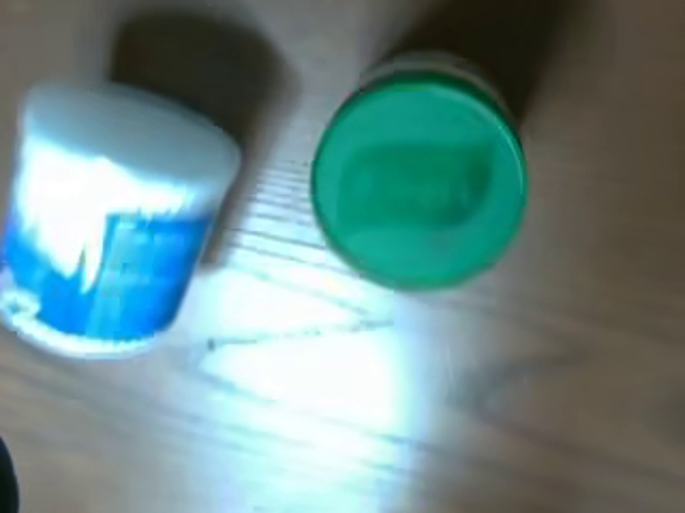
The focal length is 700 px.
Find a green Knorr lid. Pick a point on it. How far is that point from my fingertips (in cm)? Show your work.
Where the fingertips would meet: pixel (351, 488), depth ≈ 9.5 cm
Green Knorr lid: pixel (418, 165), depth ≈ 20.6 cm
Forward = object depth - fingertip depth = 20.6 - 9.5 = 11.1 cm
Right of the fingertips ≈ 2.0 cm
Down from the fingertips ≈ -5.5 cm
Total distance = √(forward² + right² + down²) = √(11.1² + 2.0² + (-5.5)²) = 12.5 cm
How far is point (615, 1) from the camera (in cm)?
25.8
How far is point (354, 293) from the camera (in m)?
0.318
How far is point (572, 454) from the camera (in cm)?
33.1
